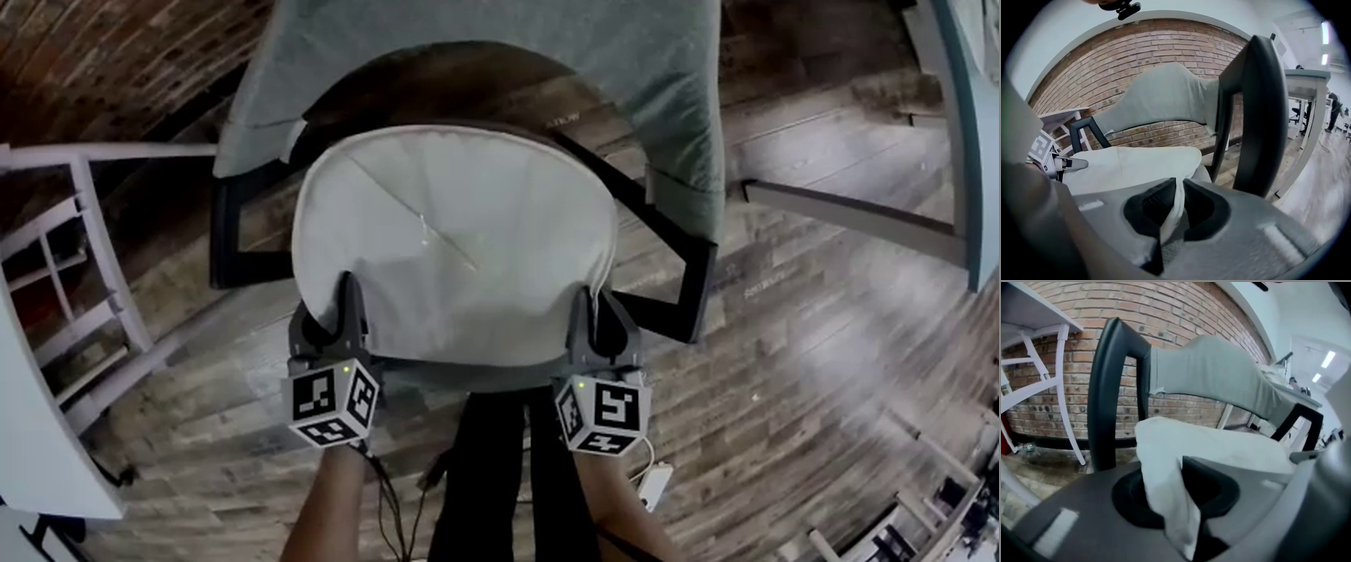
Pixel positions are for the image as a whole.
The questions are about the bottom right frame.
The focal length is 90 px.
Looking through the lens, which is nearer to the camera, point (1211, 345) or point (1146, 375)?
point (1146, 375)

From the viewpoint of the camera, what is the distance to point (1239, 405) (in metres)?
0.346

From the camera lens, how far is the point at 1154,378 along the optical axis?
0.196 metres

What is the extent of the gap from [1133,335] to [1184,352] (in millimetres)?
214

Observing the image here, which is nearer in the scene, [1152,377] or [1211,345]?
[1152,377]

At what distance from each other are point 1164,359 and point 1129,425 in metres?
0.531

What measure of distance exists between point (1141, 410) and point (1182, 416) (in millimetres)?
577

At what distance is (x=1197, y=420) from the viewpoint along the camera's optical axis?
0.878 meters

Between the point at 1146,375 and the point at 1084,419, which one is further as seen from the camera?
the point at 1084,419

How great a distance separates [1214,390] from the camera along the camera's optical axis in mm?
342

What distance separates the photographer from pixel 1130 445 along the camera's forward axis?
2.264 feet

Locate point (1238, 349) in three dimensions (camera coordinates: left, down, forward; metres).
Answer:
(-0.273, -0.297, 0.283)

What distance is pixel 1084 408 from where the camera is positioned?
405mm

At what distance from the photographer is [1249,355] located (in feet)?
0.927

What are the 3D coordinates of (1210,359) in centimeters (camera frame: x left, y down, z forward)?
(-13.2, -23.1, 29.0)

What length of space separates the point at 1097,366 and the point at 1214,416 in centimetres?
103.8

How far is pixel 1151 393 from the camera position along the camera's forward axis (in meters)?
0.209
